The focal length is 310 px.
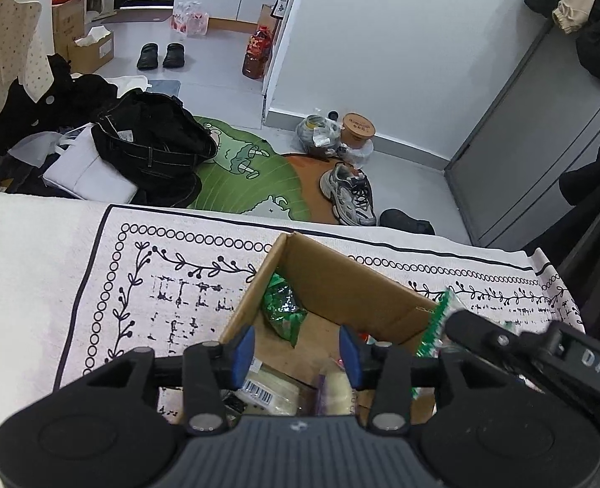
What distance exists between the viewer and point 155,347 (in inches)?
9.65

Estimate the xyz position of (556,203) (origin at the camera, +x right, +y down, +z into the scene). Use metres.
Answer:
(0.882, -0.151, 0.799)

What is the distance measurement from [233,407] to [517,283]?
0.45 m

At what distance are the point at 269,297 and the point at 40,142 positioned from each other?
1066mm

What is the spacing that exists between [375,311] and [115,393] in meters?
0.23

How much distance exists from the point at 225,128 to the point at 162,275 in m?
1.00

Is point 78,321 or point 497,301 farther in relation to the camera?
point 497,301

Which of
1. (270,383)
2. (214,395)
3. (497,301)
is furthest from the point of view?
(497,301)

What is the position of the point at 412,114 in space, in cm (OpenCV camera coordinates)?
(48.2, -56.0, 120.1)

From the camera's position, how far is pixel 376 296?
0.825 ft

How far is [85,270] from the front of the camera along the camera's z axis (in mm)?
264

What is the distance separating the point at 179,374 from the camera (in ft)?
0.28

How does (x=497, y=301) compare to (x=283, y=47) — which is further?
(x=283, y=47)

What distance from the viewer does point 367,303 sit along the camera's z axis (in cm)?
26.1

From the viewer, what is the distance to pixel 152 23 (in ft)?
5.61

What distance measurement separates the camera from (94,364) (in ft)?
0.72

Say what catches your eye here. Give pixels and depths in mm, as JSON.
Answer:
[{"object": "patterned cloth", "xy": [141, 278], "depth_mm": 279}, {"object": "cardboard box", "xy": [345, 295], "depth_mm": 265}, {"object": "green snack packet", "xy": [282, 308], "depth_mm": 258}]

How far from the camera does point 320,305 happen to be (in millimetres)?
290
